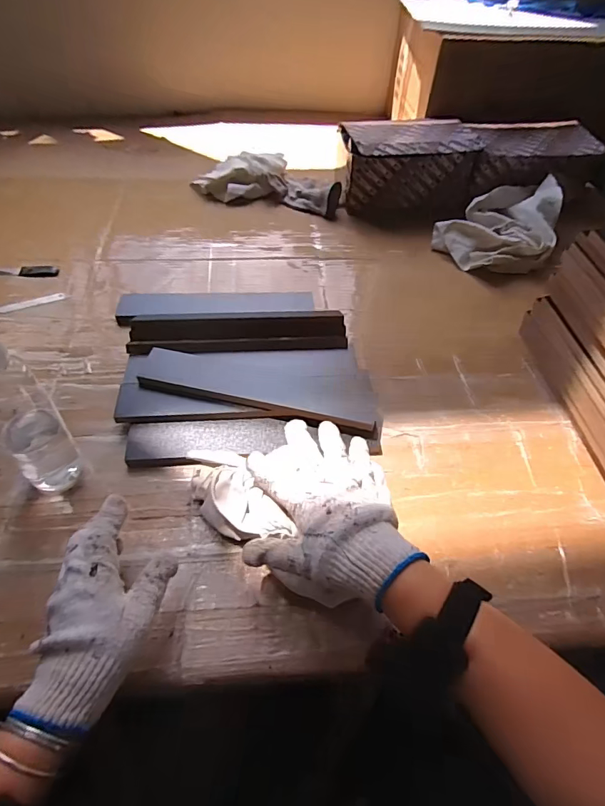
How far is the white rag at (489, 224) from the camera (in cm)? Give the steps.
Opposite edges: (431, 245), (560, 213)
Actual size ~ 23.3 cm
Apparent size = sqrt((560 - 431)**2 + (245 - 213)**2) = 133 px
Focal length ~ 440 px
Distance from the camera = focal length * actual size / apparent size = 440 * 23.3 / 133 = 77.1 cm
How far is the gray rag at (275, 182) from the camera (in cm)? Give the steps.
Opposite edges: (190, 183), (339, 204)
Actual size ~ 29.6 cm
Apparent size = sqrt((339 - 190)**2 + (204 - 183)**2) = 150 px
Distance from the camera = focal length * actual size / apparent size = 440 * 29.6 / 150 = 86.8 cm
